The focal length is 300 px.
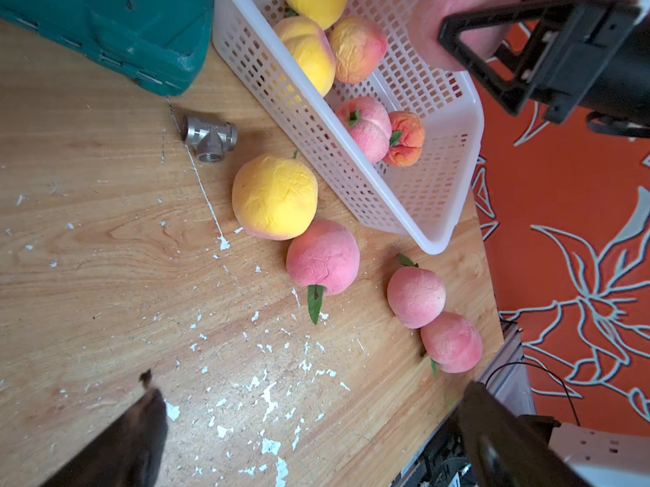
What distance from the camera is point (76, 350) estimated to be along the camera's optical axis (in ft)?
0.69

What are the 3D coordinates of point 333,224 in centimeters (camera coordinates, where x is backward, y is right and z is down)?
(-30.9, 0.8, -1.8)

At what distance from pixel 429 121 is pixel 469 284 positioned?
0.987 feet

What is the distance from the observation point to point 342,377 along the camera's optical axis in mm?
374

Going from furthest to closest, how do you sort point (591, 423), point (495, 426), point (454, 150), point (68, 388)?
point (591, 423), point (454, 150), point (68, 388), point (495, 426)

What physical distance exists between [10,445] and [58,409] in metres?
0.03

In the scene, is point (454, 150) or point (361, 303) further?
point (454, 150)

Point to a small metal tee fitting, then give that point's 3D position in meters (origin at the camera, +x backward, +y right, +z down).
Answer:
(208, 136), at (-0.262, -0.105, -0.091)

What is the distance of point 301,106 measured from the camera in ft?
0.89

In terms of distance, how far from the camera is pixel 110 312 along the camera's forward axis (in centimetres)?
22.5

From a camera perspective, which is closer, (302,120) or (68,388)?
(68,388)

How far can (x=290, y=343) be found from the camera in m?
0.33

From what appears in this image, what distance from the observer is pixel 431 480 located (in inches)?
18.12

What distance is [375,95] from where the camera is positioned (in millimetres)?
444

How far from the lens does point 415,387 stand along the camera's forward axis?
18.32 inches

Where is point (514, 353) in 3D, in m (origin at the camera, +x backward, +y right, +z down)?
(-0.704, 0.413, 0.226)

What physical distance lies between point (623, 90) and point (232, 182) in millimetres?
301

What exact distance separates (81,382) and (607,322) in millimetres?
821
